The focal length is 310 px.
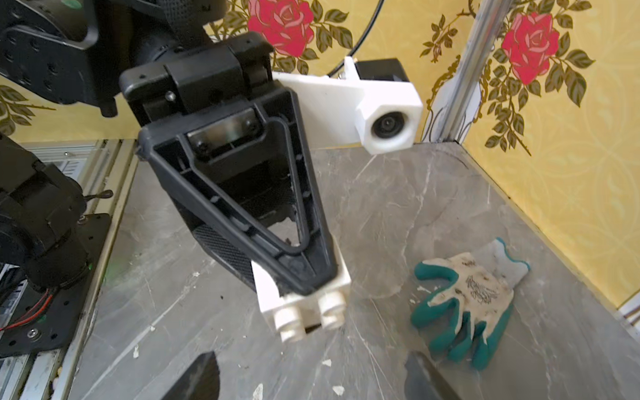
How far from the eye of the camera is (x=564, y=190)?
1.810 ft

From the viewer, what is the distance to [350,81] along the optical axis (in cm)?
16.2

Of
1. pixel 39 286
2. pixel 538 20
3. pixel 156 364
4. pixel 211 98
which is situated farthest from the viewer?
pixel 538 20

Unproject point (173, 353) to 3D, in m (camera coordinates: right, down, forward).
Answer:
(-0.172, 0.167, 0.358)

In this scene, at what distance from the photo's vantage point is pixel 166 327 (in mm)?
377

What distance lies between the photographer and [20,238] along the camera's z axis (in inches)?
12.19

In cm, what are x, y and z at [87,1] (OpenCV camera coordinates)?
(-11.2, -8.9, 14.1)

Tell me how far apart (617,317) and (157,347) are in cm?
63.8

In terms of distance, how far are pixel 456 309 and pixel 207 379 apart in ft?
1.354

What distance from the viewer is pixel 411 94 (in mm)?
168

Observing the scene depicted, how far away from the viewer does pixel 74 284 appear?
0.389 m

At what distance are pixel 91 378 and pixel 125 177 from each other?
1.109 ft

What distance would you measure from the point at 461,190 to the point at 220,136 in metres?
0.620

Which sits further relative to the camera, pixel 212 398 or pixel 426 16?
pixel 426 16

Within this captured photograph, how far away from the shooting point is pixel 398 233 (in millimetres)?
541

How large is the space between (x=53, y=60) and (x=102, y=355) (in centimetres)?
31.9

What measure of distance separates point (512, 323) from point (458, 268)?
9.2 centimetres

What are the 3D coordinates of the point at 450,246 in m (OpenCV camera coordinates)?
(0.217, 0.072, 0.533)

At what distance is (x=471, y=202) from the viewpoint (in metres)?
0.628

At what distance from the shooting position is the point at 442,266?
0.478 meters

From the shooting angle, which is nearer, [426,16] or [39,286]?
[39,286]

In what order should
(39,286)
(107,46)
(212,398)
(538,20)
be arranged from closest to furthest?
(212,398)
(107,46)
(39,286)
(538,20)

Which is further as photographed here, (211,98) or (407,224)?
(407,224)
